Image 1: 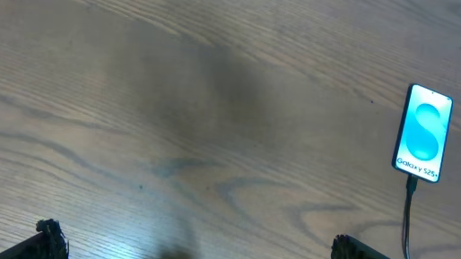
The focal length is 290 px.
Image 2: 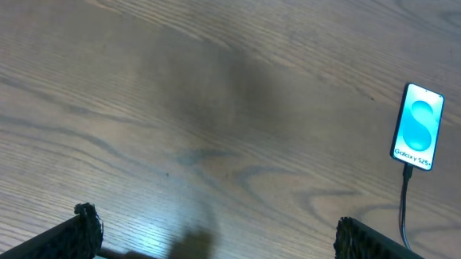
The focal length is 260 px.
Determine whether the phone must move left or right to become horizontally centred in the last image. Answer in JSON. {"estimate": "left"}
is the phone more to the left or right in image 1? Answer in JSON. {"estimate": "right"}
